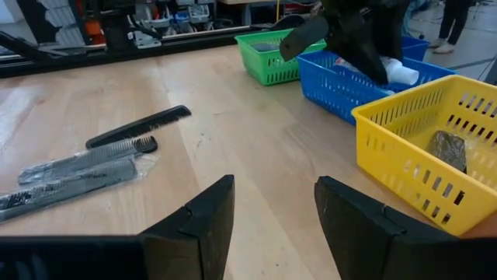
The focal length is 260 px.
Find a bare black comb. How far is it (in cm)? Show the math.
Pixel: (166, 117)
Opposite edges: (87, 147), (188, 108)
Span in the image = sqrt((188 - 87)**2 + (147 - 108)**2) = 108 px
Real span ~ 12.7 cm
Depth = focal length * real span / span in the image = 260 * 12.7 / 108 = 30.6 cm
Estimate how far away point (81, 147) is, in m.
0.281
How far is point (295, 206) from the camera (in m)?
0.211
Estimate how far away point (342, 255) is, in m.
0.083
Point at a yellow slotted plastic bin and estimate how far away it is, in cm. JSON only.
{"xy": [449, 105], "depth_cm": 26.3}
